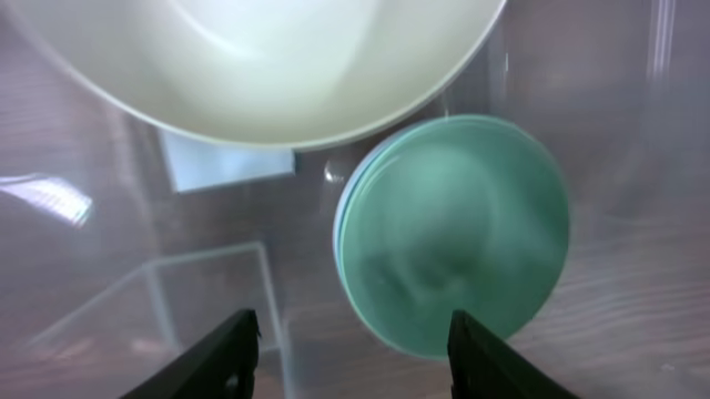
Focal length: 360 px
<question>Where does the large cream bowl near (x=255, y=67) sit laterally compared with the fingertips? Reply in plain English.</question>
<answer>Something like 2.0 inches to the left.</answer>
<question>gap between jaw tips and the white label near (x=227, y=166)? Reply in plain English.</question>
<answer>5.9 inches.</answer>
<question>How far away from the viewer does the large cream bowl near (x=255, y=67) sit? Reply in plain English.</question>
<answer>Estimated at 7.3 inches.</answer>
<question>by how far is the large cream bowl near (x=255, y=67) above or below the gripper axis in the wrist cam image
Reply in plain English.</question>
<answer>Should be 2.1 inches up.</answer>
